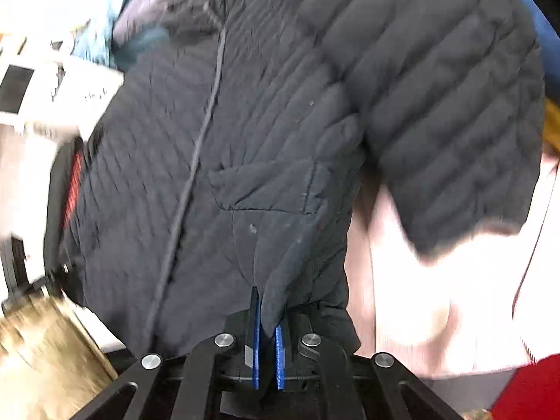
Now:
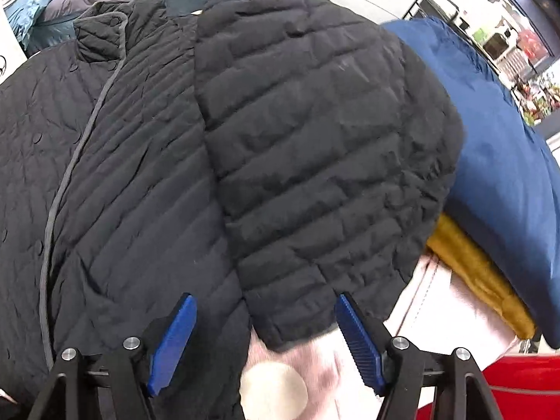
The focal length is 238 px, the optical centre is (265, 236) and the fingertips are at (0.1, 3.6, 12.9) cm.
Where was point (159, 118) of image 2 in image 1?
[275, 53]
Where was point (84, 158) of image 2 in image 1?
[220, 101]
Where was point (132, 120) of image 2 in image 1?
[254, 62]
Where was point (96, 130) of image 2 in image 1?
[224, 81]
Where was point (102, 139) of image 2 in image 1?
[231, 84]
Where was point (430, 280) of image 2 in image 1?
out of view
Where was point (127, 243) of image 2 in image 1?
[265, 133]
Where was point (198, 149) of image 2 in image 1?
[309, 57]
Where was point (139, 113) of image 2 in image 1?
[257, 56]
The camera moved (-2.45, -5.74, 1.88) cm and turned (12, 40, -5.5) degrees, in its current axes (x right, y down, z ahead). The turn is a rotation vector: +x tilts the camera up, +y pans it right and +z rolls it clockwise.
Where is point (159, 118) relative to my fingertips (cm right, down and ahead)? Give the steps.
Same point in image 1: (275, 53)
Lens distortion: too large to triangulate
Depth by eye ~ 22.3 cm
Right of the camera ~ -12.0 cm
Down from the camera ~ -13.2 cm
Offset = (right, down, depth) - fingertips = (-12.0, -13.2, 22.3) - (0.1, 3.6, 12.9) = (-12.1, -16.8, 9.4) cm
Is that point where the fingertips would close? no
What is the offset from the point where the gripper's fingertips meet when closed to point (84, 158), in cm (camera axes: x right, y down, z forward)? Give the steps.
Same point in image 1: (220, 101)
Lens distortion: too large to triangulate
Depth by eye ~ 19.7 cm
Right of the camera ~ -20.3 cm
Down from the camera ~ -8.7 cm
Offset = (right, down, depth) - fingertips = (-20.3, -8.7, 19.7) - (0.1, 3.6, 12.9) = (-20.4, -12.3, 6.8) cm
Is that point where the fingertips would close? no
